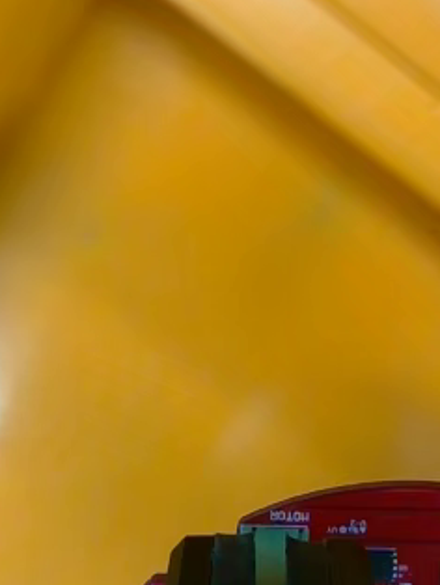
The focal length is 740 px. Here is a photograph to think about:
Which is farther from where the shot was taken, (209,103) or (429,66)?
(209,103)

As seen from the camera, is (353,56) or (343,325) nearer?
(353,56)

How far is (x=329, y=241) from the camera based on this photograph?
19.7cm

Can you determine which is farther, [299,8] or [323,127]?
[323,127]

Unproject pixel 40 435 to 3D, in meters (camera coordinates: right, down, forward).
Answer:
(-0.052, 0.041, 0.225)

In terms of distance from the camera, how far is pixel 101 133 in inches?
7.55

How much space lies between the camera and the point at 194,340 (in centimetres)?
21.0

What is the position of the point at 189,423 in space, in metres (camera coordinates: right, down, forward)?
(-0.009, 0.038, 0.219)

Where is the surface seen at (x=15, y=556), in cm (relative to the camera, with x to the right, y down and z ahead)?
(-6.3, 8.1, 24.0)

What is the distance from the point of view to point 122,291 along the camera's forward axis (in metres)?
0.207

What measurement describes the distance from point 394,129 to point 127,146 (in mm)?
90

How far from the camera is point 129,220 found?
0.655 ft

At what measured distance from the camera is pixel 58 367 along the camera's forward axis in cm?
21.7

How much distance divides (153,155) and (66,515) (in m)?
0.115

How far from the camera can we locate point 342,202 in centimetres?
19.3

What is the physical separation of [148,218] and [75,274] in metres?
0.026

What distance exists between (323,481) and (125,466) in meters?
0.059

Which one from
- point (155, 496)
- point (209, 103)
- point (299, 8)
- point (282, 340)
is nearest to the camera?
point (299, 8)

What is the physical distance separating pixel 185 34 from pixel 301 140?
0.040 meters

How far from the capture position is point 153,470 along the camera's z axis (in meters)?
0.226

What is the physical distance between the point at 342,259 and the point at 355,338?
0.91 inches

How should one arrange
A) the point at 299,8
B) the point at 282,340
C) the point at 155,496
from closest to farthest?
1. the point at 299,8
2. the point at 282,340
3. the point at 155,496

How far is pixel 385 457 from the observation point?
21.8cm
